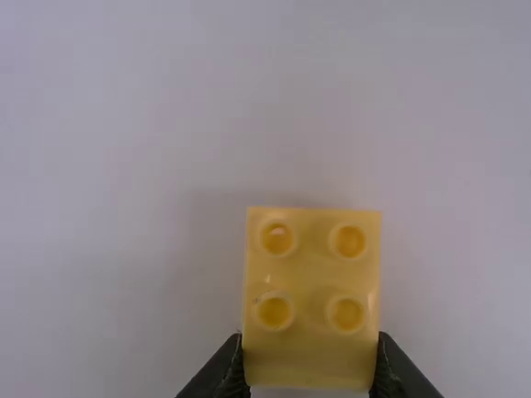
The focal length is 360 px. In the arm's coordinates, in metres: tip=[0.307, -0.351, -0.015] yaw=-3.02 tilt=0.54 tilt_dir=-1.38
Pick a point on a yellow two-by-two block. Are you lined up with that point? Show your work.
Yellow two-by-two block: at (311, 299)
Going straight down, the gripper lands at: (303, 354)
Offset right in the picture ≈ 0.002 m
Offset up in the picture ≈ 0.016 m
Picture right, in the arm's axes = (cos(yaw), sin(yaw)) = (cos(-3.02), sin(-3.02)) = (-0.993, -0.121)
Picture up, in the arm's axes = (-sin(yaw), cos(yaw)) = (0.121, -0.993)
Move = offset right · picture right + offset up · picture up = 0.002 · (-0.993, -0.121) + 0.016 · (0.121, -0.993) = (0.000, -0.016) m
Goal = tip + move = (0.307, -0.351) + (0.000, -0.016) = (0.307, -0.367) m
Distance to move = √(0.000² + (-0.016)²) = 0.016 m
Lined up (within 0.02 m)? 0.016 < 0.02, so yes
